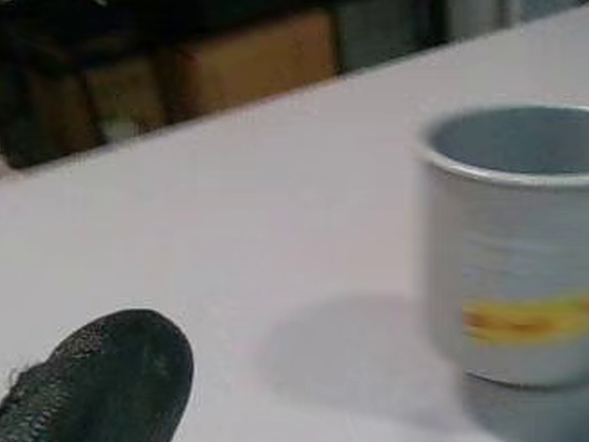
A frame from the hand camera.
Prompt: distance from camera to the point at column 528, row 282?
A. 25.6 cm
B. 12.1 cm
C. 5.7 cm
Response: A. 25.6 cm

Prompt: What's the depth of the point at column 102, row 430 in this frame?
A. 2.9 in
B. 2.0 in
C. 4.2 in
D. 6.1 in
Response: A. 2.9 in

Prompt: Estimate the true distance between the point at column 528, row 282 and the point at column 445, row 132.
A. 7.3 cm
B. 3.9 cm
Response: A. 7.3 cm

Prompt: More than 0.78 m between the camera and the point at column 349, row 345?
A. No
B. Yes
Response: A. No

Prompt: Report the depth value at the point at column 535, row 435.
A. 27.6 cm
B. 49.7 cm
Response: A. 27.6 cm

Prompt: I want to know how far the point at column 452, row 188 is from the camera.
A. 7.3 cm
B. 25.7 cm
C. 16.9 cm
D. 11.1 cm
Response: B. 25.7 cm

